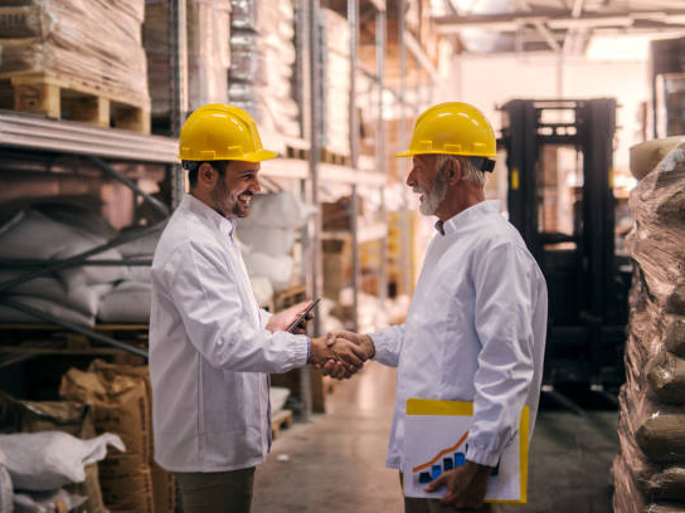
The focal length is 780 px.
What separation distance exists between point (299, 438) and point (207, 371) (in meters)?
3.76

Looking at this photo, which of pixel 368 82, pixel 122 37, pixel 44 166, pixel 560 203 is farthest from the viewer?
pixel 560 203

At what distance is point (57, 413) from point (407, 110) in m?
11.0

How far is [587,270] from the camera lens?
7.28 meters

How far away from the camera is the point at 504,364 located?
2.22 m

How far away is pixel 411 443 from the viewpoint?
2.32m

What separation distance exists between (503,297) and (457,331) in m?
0.19

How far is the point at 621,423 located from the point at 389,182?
708 cm

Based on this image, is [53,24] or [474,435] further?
[53,24]

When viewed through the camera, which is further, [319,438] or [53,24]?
[319,438]

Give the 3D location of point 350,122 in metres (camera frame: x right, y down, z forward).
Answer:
(0.09, -1.52, 8.83)

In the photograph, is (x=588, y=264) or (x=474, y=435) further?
(x=588, y=264)

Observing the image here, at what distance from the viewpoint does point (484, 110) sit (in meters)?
20.3

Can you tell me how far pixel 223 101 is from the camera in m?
5.42

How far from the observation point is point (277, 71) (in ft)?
21.3

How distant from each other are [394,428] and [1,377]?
3.58 metres

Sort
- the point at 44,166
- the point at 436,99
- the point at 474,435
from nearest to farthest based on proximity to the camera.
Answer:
the point at 474,435 → the point at 44,166 → the point at 436,99

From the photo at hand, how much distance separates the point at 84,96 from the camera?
3884mm

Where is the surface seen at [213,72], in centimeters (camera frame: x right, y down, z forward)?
(-87, -124, 520)

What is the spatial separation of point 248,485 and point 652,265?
2.06 meters

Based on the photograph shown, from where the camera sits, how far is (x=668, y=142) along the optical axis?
3.46 meters

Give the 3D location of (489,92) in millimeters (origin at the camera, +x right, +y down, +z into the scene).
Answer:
(3827, -4289, 20360)

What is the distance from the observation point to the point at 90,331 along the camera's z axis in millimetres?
4224
